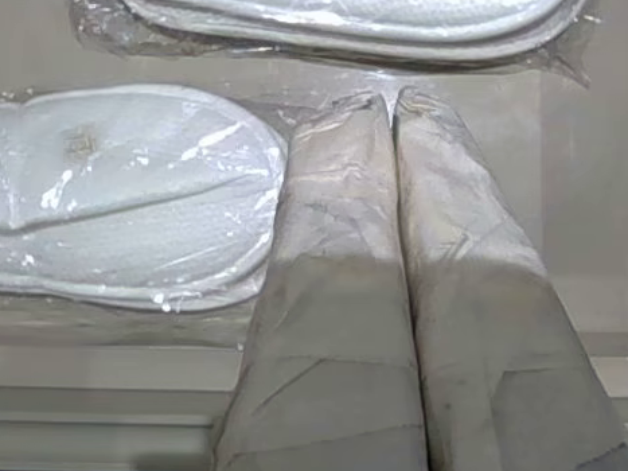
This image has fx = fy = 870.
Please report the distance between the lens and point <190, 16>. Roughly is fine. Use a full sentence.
The distance between the lens and point <190, 16> is 45 cm.

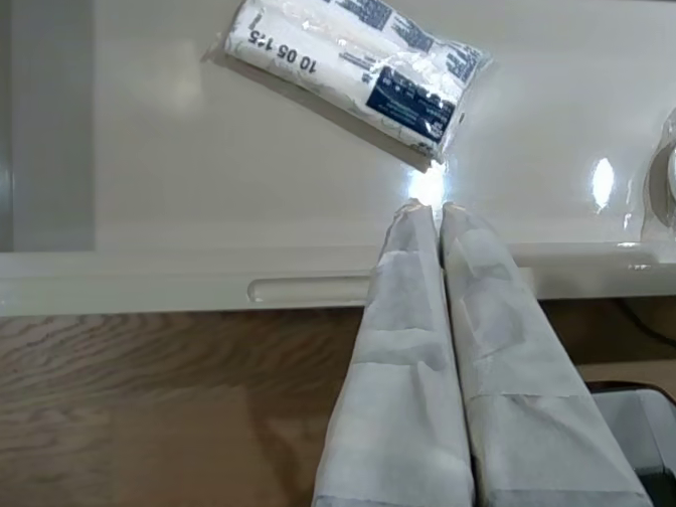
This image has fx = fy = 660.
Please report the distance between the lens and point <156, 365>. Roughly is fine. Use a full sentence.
The distance between the lens and point <156, 365> is 93 cm.

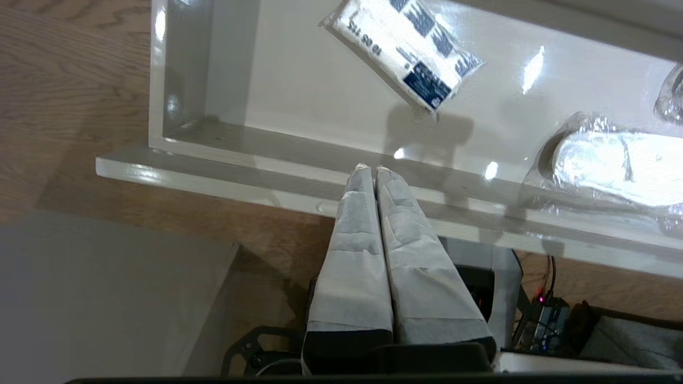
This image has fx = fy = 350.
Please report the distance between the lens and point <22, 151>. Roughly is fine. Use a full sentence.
The distance between the lens and point <22, 151> is 95 cm.

